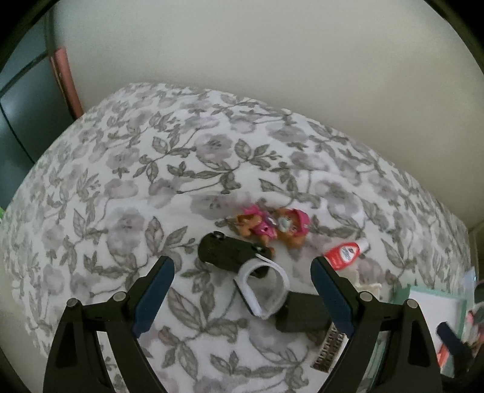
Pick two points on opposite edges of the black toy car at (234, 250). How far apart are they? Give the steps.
Actual span ≈ 3.3 cm
Endpoints: (229, 270), (238, 239)
Span in the image = √((238 − 229)² + (270 − 239)²) = 32 px
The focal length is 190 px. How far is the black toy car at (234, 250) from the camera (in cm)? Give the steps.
Distance from the camera = focal length × actual span / span in the image = 190 × 3.3 / 32 = 19.6 cm
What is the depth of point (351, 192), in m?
0.258
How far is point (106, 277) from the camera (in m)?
0.174
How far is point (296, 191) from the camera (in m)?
0.254
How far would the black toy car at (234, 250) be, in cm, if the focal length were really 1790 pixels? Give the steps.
Distance from the camera = focal length × actual span / span in the image = 1790 × 3.3 / 32 = 184.6 cm
